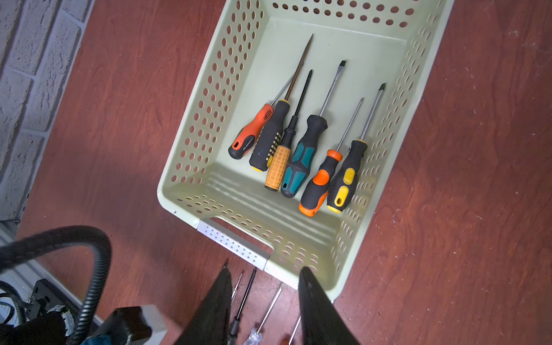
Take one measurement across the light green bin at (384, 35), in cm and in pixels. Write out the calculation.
Actual span: about 21.4 cm
Edges: (197, 77), (397, 153)
Apparent span = sqrt((397 - 197)^2 + (153 - 77)^2) = 214 px
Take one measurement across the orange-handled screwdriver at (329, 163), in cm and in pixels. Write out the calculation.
Actual span: about 15.5 cm
Edges: (305, 214), (363, 97)
Apparent span = sqrt((363 - 305)^2 + (214 - 97)^2) = 131 px
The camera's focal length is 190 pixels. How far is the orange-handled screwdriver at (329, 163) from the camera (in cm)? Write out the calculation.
Distance from the camera = focal length * actual span / apparent span = 190 * 15.5 / 131 = 22.5 cm
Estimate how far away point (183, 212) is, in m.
0.21
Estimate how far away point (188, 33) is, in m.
0.34
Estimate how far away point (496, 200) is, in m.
0.20
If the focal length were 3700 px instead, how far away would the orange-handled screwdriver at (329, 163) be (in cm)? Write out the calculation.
Distance from the camera = focal length * actual span / apparent span = 3700 * 15.5 / 131 = 437.8 cm
